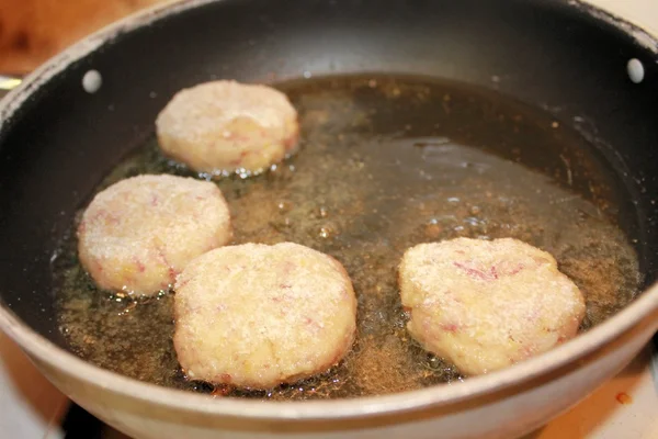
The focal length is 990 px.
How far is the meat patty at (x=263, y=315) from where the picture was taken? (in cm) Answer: 39
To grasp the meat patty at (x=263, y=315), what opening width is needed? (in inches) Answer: 3
